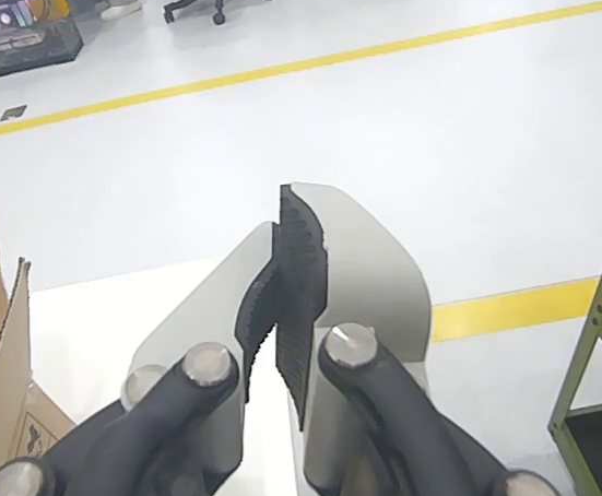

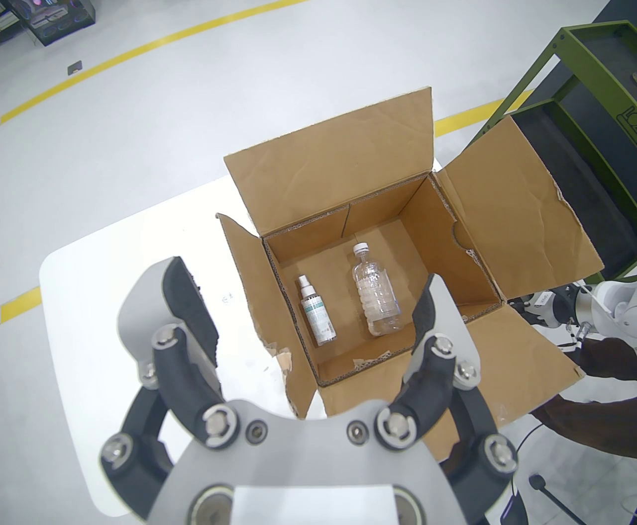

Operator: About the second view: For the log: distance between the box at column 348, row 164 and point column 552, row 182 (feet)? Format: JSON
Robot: {"result_ft": 0.9}
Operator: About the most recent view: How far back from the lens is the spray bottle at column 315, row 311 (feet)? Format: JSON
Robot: {"result_ft": 1.5}
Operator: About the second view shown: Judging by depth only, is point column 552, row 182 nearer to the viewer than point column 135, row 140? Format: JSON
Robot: {"result": true}
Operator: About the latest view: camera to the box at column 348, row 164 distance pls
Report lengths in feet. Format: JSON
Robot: {"result_ft": 1.1}
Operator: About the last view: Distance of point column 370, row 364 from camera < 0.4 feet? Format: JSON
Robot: {"result": false}
